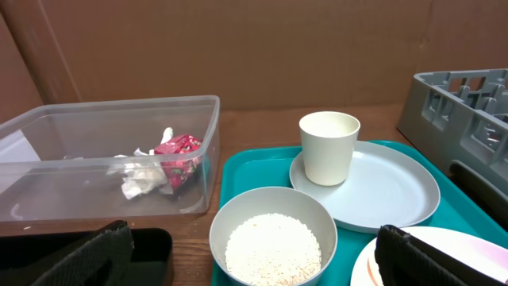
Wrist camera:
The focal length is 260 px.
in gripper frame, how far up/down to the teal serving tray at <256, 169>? Down 5.6 inches.
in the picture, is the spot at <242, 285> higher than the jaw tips No.
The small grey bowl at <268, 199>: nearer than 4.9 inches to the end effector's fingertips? No.
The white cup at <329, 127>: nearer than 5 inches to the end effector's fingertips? No.
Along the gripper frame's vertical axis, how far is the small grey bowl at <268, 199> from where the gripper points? Down 4.7 inches.
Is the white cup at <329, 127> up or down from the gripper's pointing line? Down.
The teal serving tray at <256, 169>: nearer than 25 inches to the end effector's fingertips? Yes.
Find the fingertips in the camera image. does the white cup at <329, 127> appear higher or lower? Higher.
